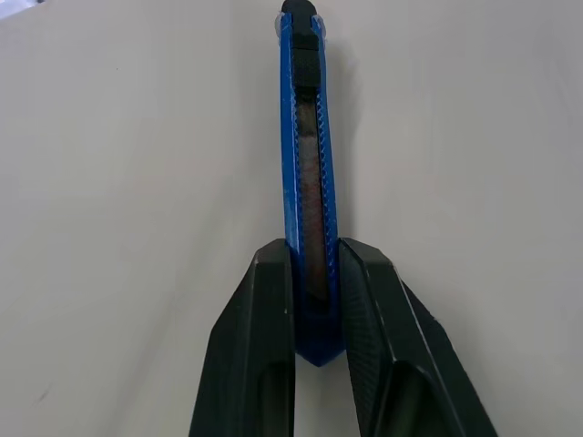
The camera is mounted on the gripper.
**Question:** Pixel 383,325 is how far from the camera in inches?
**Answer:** 2.5 inches

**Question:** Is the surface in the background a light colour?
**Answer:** Yes, it is

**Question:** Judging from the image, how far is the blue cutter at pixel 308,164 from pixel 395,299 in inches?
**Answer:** 1.9 inches

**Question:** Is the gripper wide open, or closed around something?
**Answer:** Closed around something

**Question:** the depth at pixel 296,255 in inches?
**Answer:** 3.5 inches

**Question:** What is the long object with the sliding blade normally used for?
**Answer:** Cutting things like paper or cardboard

